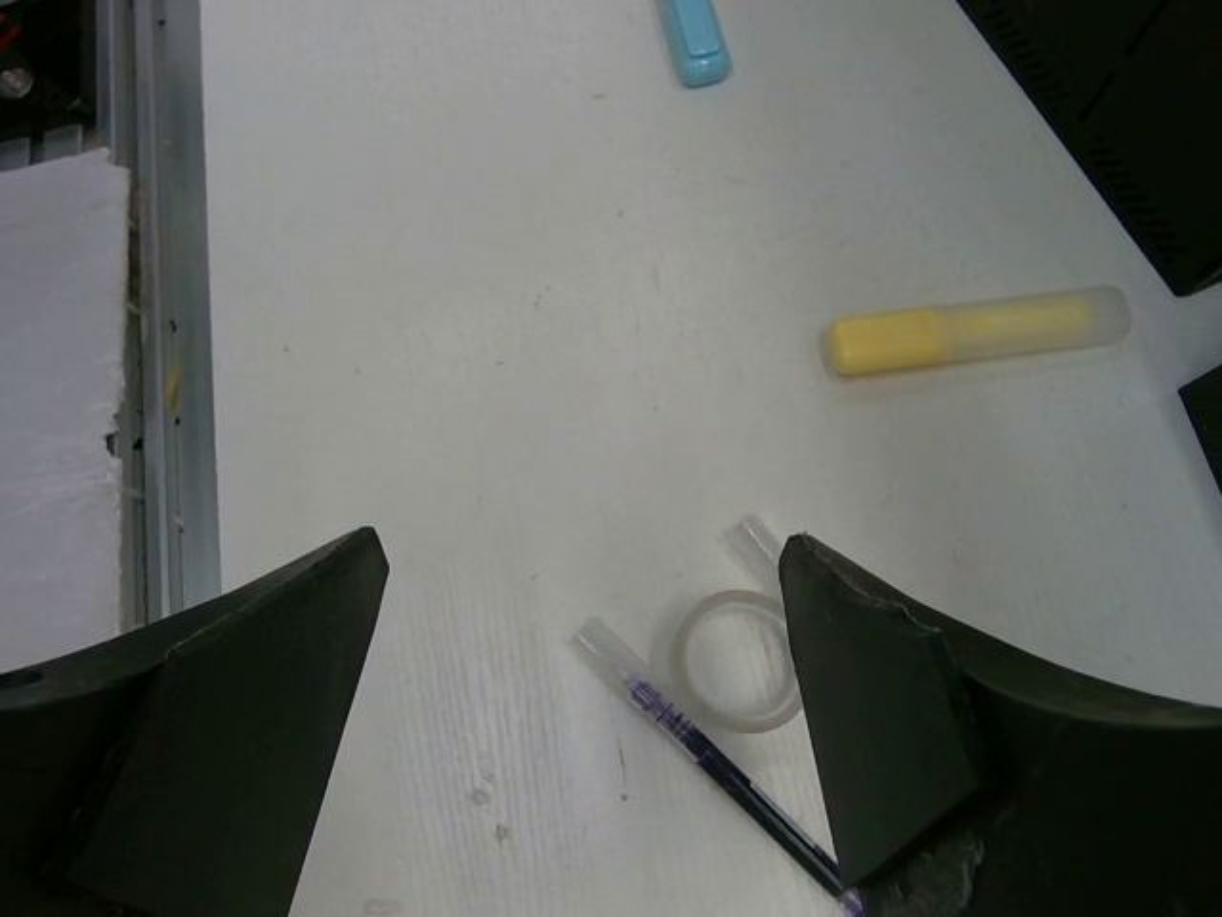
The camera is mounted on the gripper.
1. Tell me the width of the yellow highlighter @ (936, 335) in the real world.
approx. 23 millimeters
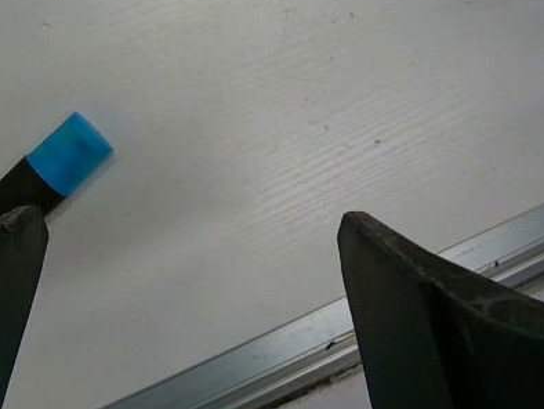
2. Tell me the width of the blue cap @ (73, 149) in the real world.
approx. 33 millimeters
